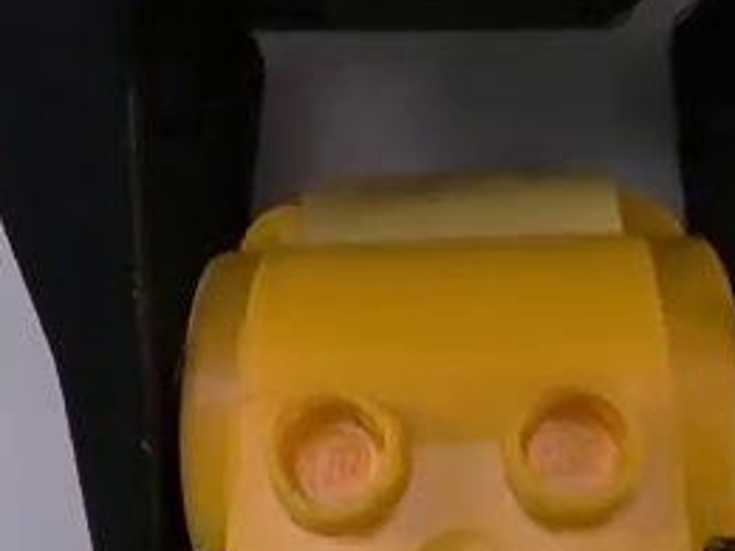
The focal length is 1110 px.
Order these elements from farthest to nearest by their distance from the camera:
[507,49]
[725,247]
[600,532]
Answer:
[507,49] → [725,247] → [600,532]

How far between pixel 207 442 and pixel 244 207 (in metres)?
0.056

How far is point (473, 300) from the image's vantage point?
0.295 ft

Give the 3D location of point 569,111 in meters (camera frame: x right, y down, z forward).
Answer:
(0.029, -0.024, 0.157)

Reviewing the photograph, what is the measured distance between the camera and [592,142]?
0.155 metres

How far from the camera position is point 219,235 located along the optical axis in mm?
130

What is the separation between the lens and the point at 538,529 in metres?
0.082

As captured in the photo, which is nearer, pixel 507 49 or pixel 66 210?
pixel 66 210

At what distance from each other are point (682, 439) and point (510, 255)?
21 millimetres

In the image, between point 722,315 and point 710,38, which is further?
point 710,38

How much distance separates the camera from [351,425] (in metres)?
0.087

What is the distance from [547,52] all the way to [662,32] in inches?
0.70

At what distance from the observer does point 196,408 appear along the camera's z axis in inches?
3.92

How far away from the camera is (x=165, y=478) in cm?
10.9

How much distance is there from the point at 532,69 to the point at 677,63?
0.023 m

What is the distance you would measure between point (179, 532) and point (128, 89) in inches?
1.71

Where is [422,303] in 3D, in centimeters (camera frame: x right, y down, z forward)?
(0.5, 0.2, 9.0)

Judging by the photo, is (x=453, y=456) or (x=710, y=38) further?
(x=710, y=38)

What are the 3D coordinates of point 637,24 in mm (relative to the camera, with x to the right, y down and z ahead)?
(40, -38, 161)

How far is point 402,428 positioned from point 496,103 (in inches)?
3.33

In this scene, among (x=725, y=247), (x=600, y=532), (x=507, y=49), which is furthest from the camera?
(x=507, y=49)

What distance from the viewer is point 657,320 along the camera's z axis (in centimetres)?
8.8

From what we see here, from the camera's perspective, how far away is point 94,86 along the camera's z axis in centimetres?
9.6
